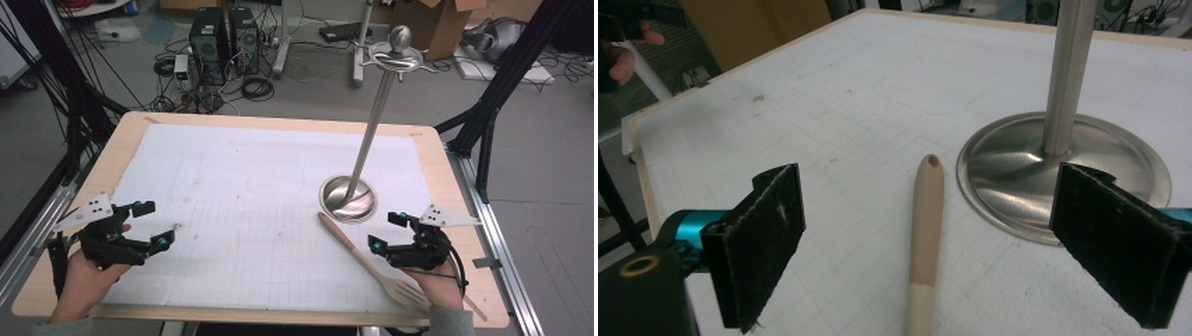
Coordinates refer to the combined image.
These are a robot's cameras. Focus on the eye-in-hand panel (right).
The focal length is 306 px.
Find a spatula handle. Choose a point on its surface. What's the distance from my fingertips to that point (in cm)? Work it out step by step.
Where the fingertips would meet: at (919, 185), depth ≈ 11.2 cm
Spatula handle: at (925, 232), depth ≈ 20.6 cm
Ahead = object depth - fingertip depth = 20.6 - 11.2 = 9.4 cm
Right of the fingertips ≈ 1.2 cm
Down from the fingertips ≈ 3.7 cm
Distance = √(ahead² + right² + down²) = √(9.4² + 1.2² + 3.7²) = 10.2 cm
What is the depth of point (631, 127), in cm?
50.5
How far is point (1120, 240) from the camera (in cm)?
6.7
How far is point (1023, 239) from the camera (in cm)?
20.0
